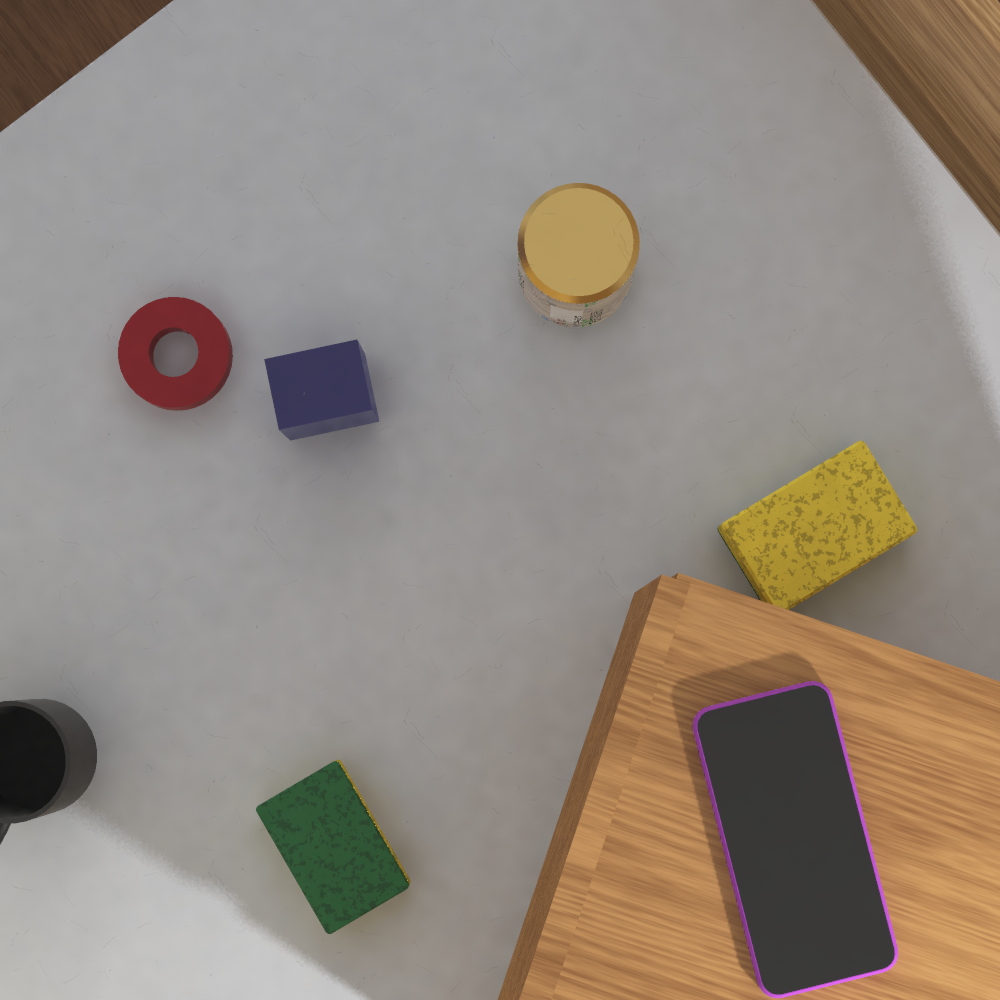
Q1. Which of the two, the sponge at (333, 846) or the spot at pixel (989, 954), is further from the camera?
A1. The sponge at (333, 846)

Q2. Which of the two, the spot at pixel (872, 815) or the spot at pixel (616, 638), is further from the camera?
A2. The spot at pixel (616, 638)

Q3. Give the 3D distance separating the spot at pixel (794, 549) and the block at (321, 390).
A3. 0.31 metres

